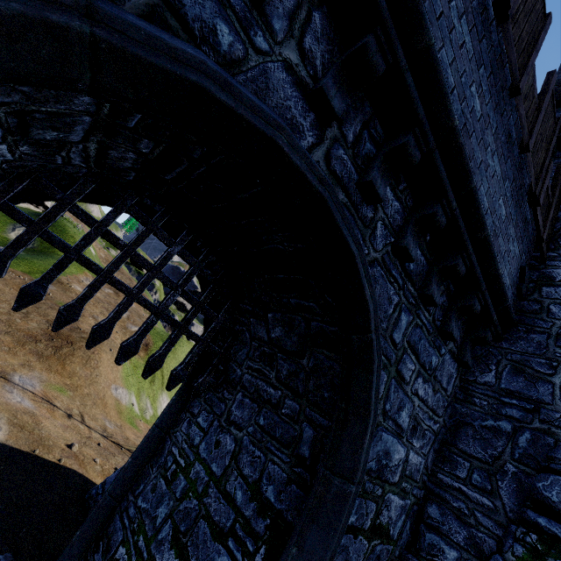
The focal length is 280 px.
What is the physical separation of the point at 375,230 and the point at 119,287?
383cm

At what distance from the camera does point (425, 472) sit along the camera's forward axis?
4.70 m

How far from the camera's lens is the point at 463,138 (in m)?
3.54

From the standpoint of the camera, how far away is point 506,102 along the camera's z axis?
441 centimetres

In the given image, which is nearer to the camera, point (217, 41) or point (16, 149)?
point (217, 41)

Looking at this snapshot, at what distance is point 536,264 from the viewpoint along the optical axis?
5.95m

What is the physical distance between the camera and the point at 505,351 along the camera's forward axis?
17.3 feet

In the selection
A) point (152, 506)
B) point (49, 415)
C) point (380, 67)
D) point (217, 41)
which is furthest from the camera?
point (49, 415)

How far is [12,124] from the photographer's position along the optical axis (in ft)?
7.55

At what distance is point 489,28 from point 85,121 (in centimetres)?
514

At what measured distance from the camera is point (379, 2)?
2.44m

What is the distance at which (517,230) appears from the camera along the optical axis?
5.30 metres

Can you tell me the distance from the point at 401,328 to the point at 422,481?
9.42 feet

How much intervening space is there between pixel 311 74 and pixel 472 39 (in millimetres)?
2536

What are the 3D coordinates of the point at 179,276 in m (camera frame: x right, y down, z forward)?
(-27.48, -1.07, 76.12)

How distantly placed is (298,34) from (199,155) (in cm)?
136

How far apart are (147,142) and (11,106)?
3.04 feet

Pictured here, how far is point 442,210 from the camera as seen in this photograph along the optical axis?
3646 mm

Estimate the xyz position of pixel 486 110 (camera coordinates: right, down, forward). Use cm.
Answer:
(288, -238, 393)

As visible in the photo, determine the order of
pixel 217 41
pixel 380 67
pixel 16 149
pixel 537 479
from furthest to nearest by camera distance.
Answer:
1. pixel 537 479
2. pixel 16 149
3. pixel 380 67
4. pixel 217 41

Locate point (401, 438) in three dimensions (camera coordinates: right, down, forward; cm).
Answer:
(176, 231, 410)

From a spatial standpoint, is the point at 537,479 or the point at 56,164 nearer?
the point at 56,164

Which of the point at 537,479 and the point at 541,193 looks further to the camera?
the point at 541,193
